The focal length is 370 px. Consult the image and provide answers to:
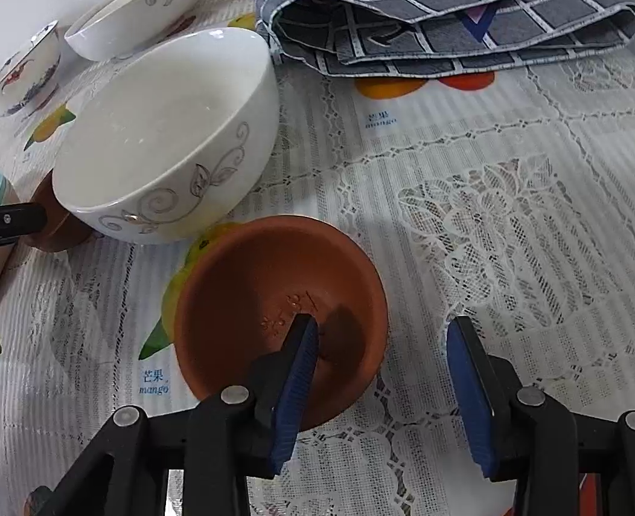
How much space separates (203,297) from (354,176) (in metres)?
0.088

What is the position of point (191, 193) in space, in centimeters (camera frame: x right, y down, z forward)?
(-4.7, -2.3, 13.0)

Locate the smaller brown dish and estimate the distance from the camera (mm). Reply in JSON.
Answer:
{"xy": [266, 285], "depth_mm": 139}

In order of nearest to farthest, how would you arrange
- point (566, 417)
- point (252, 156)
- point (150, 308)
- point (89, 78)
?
1. point (566, 417)
2. point (252, 156)
3. point (150, 308)
4. point (89, 78)

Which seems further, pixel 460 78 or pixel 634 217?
pixel 460 78

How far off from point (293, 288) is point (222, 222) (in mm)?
64

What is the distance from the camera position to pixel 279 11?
0.153 m

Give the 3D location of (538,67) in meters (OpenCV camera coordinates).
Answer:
(0.131, -0.116, 0.175)

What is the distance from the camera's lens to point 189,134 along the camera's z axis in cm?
20.1

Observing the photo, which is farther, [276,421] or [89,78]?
[89,78]

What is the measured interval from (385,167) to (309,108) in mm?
67

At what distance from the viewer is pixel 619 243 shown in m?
0.117

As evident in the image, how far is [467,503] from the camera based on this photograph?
0.096 meters

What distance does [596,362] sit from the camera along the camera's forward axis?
0.102 metres

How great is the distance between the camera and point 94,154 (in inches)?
6.72

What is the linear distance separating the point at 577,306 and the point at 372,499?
4.02 inches

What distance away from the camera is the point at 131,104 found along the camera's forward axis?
186mm

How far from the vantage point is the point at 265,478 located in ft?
0.232
